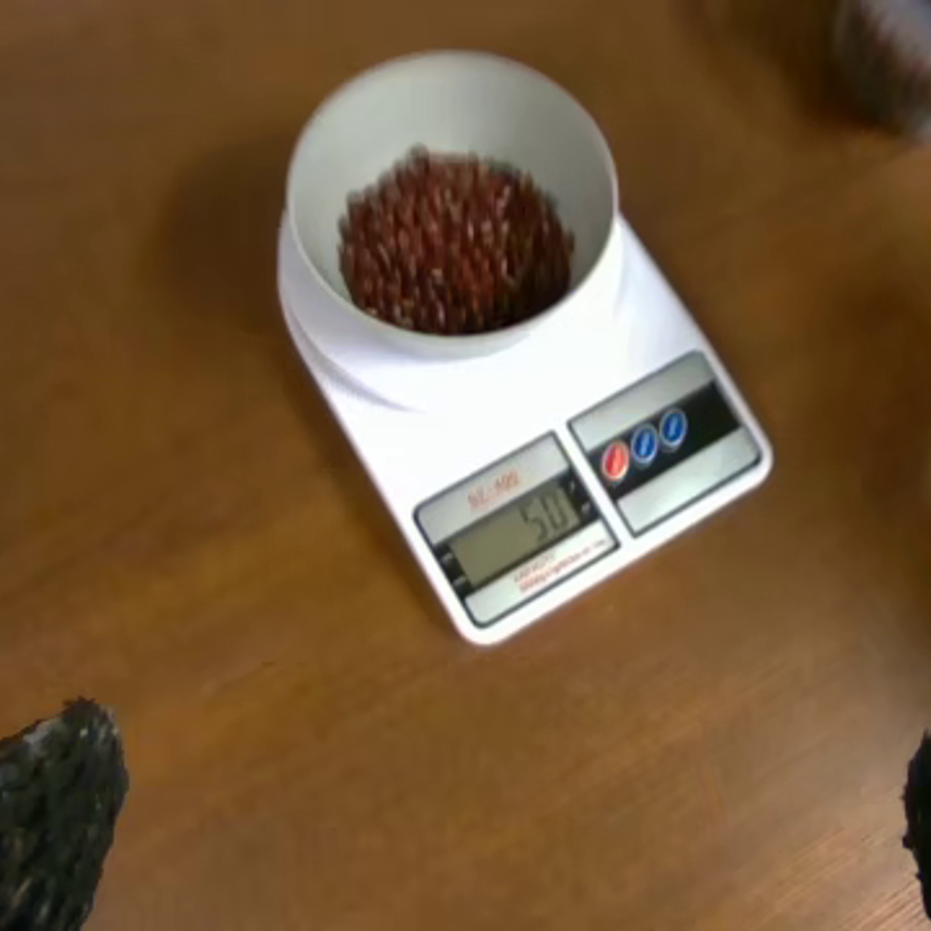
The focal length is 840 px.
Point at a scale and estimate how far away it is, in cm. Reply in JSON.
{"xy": [557, 451], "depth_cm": 34.7}
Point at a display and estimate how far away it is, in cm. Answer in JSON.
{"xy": [539, 518], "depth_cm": 34.3}
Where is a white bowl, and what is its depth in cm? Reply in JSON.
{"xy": [453, 102], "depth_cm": 33.4}
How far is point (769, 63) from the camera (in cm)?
43.6
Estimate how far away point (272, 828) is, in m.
0.321
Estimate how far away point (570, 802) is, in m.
0.331
